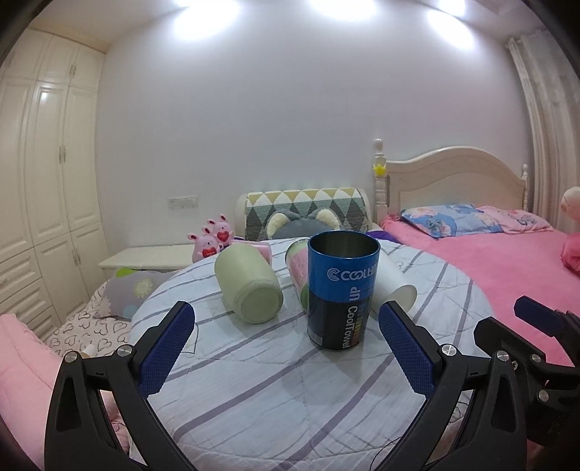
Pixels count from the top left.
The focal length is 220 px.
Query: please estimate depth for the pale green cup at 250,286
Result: It's roughly 240 millimetres from the lens.
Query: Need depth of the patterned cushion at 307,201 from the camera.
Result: It's 1201 millimetres away.
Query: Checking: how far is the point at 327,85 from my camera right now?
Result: It's about 1131 millimetres away.
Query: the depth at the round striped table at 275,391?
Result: Estimated at 154 millimetres.
